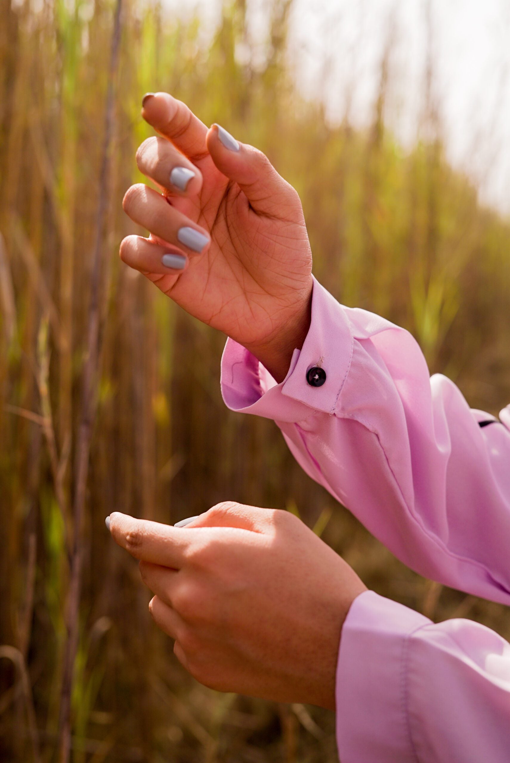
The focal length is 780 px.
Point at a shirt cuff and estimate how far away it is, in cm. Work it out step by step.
Pixel: (295, 385)
Edges: (232, 410), (351, 330)
Apparent size = sqrt((351 - 232)**2 + (410 - 330)**2) = 143 px
Physical size ~ 8.8 cm
Depth = focal length * physical size / apparent size = 780 * 8.8 / 143 = 48.0 cm
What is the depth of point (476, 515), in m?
0.523
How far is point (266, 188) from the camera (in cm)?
43.3
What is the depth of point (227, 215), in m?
0.473
